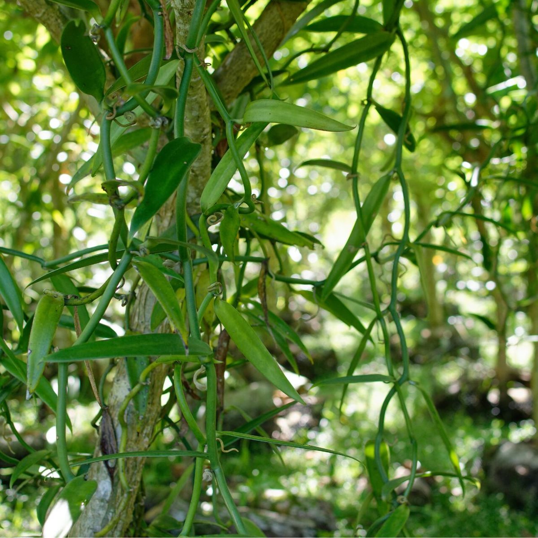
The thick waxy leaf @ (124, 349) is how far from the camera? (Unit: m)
0.773 m
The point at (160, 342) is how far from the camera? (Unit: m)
0.801 m
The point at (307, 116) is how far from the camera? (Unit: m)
0.845 m
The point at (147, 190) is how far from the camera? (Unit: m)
0.794 m
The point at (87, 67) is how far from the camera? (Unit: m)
0.889 m
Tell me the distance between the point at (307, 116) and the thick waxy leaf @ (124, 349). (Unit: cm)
29.9 cm
